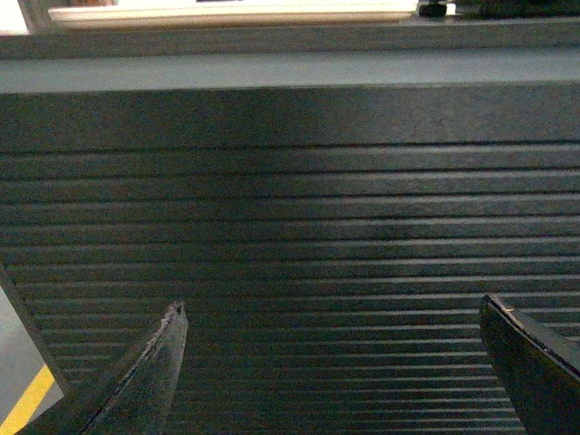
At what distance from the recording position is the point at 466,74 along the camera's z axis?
263mm

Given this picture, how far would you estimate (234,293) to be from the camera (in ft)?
1.177

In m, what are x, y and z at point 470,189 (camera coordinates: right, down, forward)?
(0.144, -0.030, 0.304)

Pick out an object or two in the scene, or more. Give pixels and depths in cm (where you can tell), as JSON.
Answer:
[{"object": "beige strip", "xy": [227, 14]}, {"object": "ribbed panel", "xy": [299, 227], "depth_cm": 32.3}]

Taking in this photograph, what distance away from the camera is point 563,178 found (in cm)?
29.6

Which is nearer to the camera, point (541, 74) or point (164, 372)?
point (164, 372)

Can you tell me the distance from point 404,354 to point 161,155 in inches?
12.42

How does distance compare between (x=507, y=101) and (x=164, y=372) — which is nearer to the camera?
(x=164, y=372)

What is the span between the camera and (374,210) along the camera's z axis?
314 millimetres

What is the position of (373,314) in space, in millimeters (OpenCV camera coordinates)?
(77, 90, 369)

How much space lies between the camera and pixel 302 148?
288mm

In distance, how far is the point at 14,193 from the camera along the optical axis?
31.4 centimetres

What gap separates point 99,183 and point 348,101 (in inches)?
8.51

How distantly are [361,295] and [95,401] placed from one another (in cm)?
31.2

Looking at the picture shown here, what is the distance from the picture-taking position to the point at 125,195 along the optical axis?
31.3 cm

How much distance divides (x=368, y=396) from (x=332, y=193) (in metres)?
0.265

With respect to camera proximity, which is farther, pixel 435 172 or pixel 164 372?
pixel 435 172

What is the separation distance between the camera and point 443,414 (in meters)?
0.441
